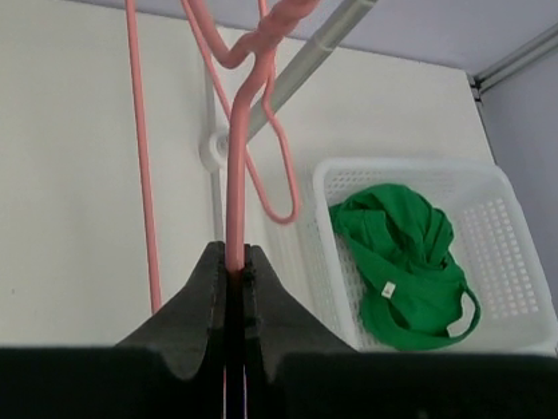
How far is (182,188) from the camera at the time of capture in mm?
622

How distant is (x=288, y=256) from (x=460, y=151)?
0.418 meters

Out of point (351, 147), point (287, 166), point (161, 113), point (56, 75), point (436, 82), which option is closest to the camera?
point (56, 75)

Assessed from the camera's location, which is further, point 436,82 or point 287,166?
point 436,82

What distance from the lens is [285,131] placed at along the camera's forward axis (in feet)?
2.385

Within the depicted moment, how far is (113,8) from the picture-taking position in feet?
2.138

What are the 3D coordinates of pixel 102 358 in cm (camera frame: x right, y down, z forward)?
(-1.1, 1.0, 3.4)

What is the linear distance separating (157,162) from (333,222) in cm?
23.6

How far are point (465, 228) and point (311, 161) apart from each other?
0.266 m

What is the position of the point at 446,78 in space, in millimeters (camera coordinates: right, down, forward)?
(305, -240, 959)

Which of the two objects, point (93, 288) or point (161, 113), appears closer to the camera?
point (93, 288)

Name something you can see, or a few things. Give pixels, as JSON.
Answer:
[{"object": "bare hanger", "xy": [236, 180]}]

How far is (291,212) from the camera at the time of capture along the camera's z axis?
0.688m

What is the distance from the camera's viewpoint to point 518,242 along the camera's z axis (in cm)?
75.3

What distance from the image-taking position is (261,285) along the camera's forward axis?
0.349 ft

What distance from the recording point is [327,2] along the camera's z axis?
72.6cm

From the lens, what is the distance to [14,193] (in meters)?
0.522

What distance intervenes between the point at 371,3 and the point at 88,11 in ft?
1.303
